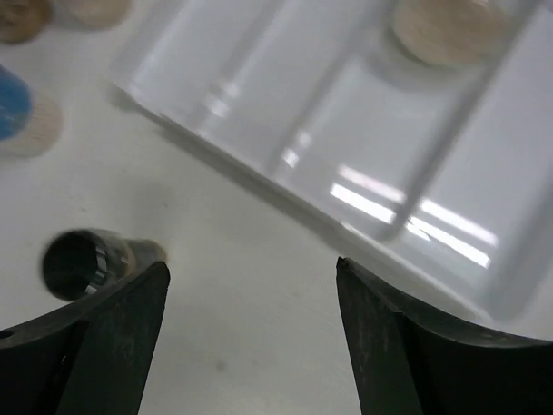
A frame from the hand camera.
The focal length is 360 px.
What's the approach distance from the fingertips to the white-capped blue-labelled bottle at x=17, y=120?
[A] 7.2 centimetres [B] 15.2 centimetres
[B] 15.2 centimetres
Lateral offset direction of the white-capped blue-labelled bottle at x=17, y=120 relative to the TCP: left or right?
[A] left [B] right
[A] left
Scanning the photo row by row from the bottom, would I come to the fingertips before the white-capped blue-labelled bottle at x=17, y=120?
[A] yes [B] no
[A] yes
